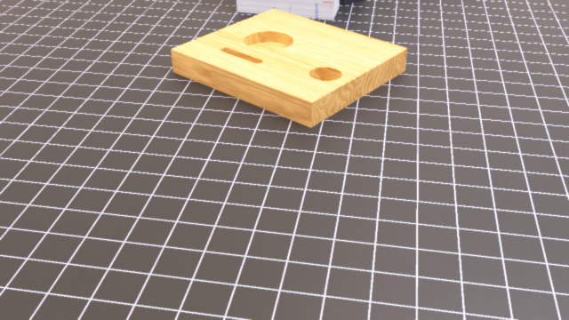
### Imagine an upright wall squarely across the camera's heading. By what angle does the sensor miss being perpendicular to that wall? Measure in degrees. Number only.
58

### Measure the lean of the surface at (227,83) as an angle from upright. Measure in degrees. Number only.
0

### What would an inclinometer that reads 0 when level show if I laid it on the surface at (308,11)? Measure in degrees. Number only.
90

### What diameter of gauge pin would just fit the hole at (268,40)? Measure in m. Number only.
0.03

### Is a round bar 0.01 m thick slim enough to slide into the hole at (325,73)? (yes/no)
Yes

